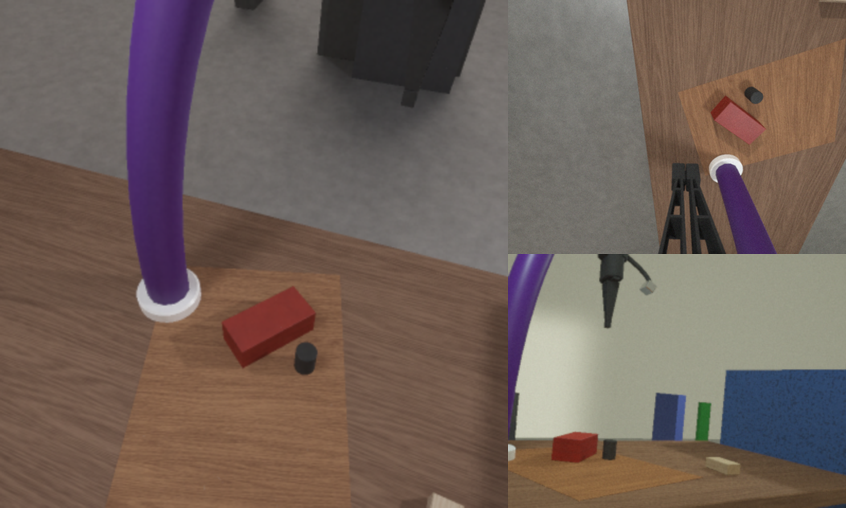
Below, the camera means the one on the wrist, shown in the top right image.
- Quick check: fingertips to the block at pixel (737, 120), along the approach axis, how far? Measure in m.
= 0.252
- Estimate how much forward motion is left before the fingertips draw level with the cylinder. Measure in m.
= 0.258
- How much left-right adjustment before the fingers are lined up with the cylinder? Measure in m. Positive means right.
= +0.153
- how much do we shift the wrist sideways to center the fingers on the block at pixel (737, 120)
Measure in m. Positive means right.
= +0.125
